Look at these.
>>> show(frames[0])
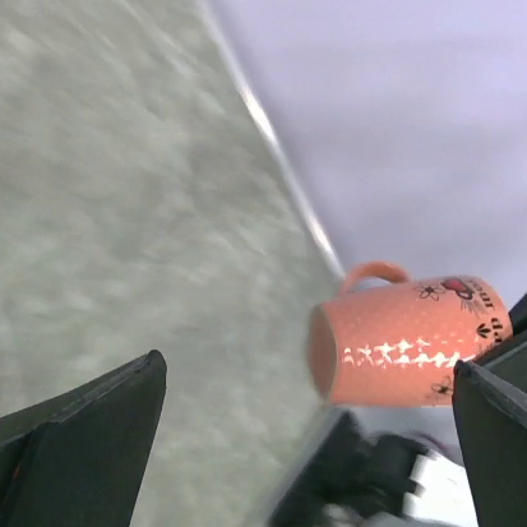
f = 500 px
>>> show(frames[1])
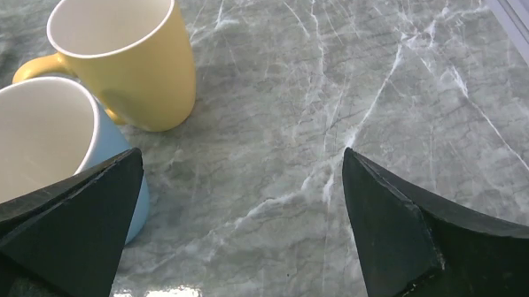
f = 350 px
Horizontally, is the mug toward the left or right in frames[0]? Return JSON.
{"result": "right"}
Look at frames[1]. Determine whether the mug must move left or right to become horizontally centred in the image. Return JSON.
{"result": "right"}
